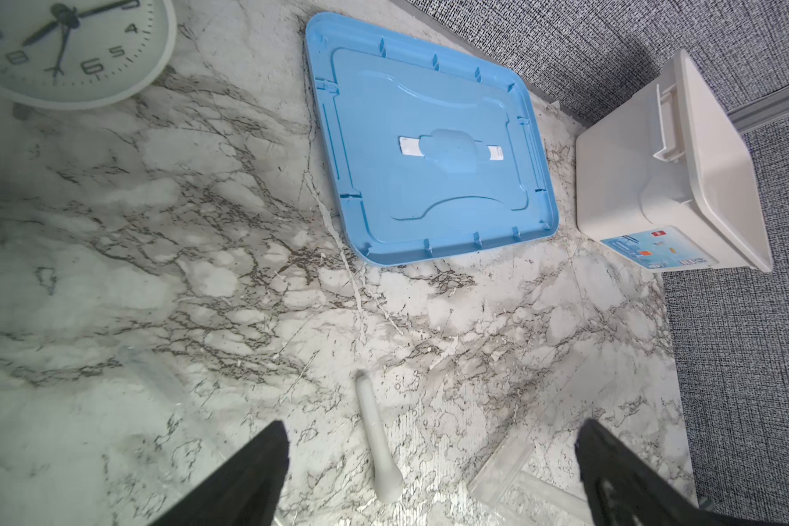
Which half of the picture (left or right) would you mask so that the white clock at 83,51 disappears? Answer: Left
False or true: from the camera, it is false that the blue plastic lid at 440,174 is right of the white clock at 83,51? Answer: False
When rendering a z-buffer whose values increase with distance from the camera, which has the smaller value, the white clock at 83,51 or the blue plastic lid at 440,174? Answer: The white clock
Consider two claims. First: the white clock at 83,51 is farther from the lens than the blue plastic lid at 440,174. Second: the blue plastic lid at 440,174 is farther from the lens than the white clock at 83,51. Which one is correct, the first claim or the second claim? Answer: The second claim
